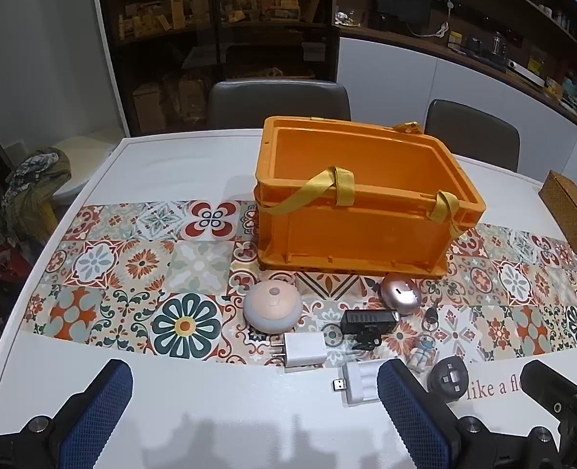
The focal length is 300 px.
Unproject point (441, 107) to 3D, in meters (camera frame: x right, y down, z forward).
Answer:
(0.433, -0.366, 0.706)

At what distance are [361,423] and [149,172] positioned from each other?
604mm

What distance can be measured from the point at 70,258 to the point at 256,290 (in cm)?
34.0

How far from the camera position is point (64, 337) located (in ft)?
1.01

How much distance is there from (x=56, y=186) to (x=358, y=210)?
1238 millimetres

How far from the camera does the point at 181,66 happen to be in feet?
4.54

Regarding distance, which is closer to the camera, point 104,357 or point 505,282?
point 104,357

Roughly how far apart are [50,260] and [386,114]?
1174 millimetres

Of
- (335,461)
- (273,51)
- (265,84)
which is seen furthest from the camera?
(273,51)

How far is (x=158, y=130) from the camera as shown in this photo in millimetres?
1223

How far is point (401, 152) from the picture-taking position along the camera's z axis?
46.7 cm

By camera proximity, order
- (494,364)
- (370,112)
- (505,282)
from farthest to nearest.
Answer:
(370,112) → (505,282) → (494,364)

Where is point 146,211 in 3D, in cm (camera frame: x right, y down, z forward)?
(-25.6, -4.8, 49.8)

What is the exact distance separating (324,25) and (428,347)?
3.635ft

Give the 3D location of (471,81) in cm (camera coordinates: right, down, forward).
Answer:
(77.4, -66.3, 95.4)

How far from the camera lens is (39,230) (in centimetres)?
95.8

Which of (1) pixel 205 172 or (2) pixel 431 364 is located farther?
(1) pixel 205 172

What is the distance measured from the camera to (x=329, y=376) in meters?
0.31

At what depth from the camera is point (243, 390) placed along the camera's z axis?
0.964 ft

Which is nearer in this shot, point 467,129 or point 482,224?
point 482,224

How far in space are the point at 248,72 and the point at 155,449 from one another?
1.29 meters

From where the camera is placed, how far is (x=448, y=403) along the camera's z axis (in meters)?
0.29

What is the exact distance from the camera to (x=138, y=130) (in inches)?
46.59
